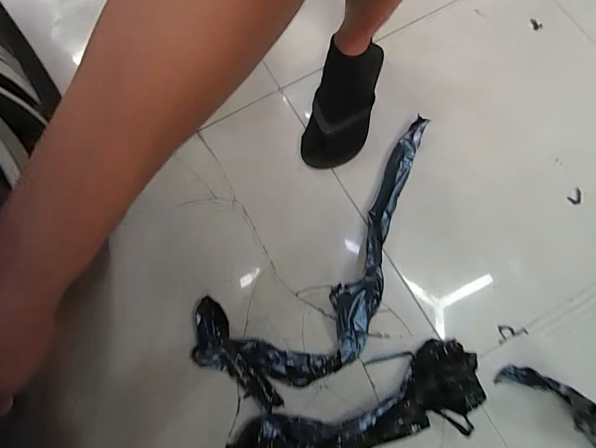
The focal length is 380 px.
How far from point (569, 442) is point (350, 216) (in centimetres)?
48.2

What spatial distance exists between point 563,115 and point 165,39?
2.695 feet

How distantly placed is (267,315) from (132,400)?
0.23 meters

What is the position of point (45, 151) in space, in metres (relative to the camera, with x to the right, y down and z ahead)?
(-0.139, -0.040, 0.210)

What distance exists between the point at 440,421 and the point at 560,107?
63.7 centimetres

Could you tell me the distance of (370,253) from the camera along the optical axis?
0.61 meters

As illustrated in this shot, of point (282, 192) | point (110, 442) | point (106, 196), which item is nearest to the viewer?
point (106, 196)

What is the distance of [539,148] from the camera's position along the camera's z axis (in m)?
0.76

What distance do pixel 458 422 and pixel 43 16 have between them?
1.16m

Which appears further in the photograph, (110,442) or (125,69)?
(110,442)

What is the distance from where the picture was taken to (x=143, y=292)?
61.1 centimetres

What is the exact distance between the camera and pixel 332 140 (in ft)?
2.35

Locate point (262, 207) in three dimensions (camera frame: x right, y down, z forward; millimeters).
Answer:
(-64, -31, 696)

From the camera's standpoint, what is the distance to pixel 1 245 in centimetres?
21.2

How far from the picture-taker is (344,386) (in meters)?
0.62

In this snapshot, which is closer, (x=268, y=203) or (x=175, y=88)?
(x=175, y=88)

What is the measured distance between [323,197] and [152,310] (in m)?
0.35

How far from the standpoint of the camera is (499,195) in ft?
2.60

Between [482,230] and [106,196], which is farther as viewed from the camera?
[482,230]

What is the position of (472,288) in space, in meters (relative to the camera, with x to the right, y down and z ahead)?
(0.314, 0.116, 0.685)

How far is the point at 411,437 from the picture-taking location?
0.60 meters

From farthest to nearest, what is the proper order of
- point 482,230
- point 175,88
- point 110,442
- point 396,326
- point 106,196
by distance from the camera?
point 482,230
point 396,326
point 110,442
point 106,196
point 175,88

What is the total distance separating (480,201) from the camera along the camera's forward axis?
813mm
